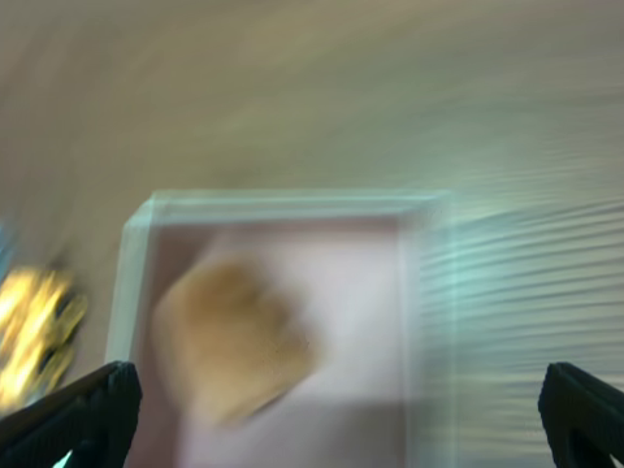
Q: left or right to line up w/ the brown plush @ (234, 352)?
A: left
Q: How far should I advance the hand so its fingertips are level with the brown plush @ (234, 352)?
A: 14.4 centimetres
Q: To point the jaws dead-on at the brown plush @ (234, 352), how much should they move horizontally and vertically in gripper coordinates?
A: left 6.5 centimetres / down 11.3 centimetres
